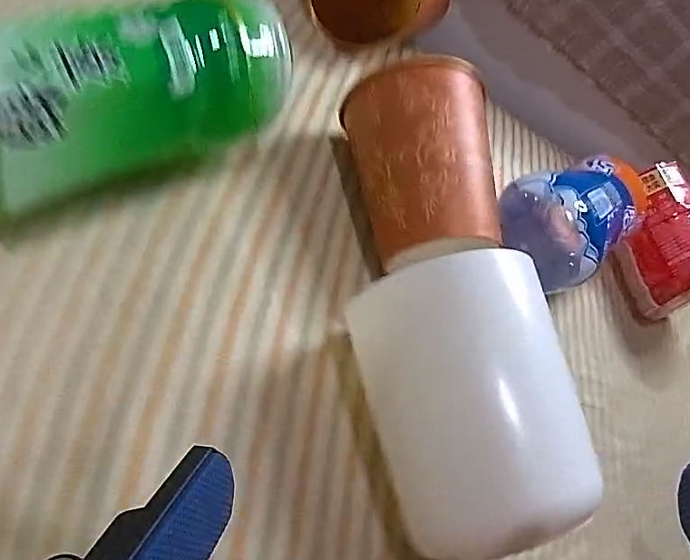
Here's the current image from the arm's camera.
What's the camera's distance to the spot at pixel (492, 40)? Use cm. 38.1
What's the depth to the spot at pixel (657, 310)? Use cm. 35.4
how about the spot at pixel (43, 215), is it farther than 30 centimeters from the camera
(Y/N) N
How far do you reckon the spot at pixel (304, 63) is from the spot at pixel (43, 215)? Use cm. 17.4
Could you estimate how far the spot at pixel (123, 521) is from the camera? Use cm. 8.5
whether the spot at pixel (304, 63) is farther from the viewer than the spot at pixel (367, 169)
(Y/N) Y
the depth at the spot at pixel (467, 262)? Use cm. 17.6
